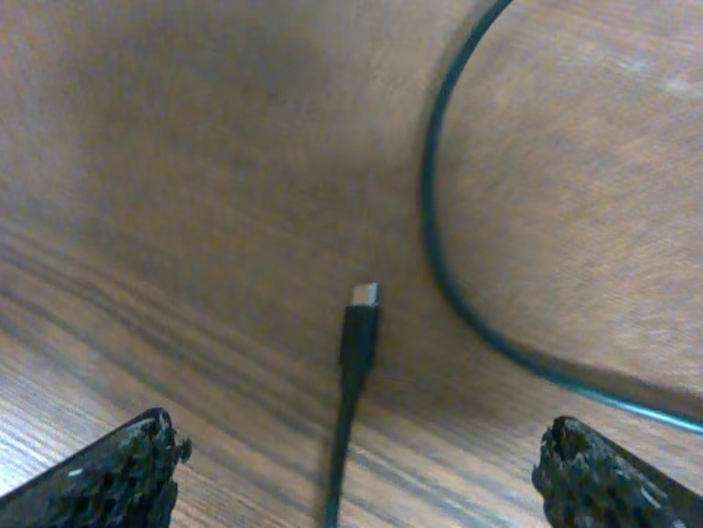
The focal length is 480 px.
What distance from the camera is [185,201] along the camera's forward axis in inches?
6.42

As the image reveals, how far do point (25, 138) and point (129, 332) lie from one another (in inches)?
3.46

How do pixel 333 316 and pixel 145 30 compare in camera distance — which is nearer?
pixel 333 316

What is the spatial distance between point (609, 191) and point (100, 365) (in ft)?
0.56

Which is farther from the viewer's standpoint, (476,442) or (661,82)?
(661,82)

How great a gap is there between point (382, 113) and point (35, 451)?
154mm

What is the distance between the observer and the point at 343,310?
0.15m

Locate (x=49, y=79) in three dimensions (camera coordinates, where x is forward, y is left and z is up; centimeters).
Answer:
(18.4, 11.6, 7.0)

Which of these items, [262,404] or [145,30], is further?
[145,30]

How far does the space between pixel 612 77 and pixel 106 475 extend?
0.581ft

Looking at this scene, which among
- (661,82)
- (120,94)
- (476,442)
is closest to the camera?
(476,442)

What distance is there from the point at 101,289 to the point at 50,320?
19mm

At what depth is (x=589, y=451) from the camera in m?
0.08

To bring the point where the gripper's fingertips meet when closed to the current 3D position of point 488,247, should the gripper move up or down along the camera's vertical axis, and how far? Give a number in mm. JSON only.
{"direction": "up", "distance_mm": 40}

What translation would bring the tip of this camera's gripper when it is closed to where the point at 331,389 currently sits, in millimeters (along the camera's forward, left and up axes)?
(47, 8, -3)

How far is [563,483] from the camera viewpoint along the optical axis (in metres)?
0.09

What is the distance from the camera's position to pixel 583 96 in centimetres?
15.5

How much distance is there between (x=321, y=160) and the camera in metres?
0.16

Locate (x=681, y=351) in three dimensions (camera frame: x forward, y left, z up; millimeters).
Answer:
(132, -94, -25)

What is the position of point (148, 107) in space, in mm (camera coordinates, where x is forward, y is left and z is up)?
(175, 74, 57)

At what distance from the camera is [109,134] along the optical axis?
17.4 cm

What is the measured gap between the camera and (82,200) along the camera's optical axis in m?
0.17

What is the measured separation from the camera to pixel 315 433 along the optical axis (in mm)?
139

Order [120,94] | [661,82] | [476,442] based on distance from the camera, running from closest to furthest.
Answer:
[476,442] < [661,82] < [120,94]

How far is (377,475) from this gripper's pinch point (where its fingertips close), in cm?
4.7

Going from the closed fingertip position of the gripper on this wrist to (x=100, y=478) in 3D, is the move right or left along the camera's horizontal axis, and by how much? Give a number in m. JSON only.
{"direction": "left", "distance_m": 0.039}

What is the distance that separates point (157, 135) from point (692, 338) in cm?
18.4
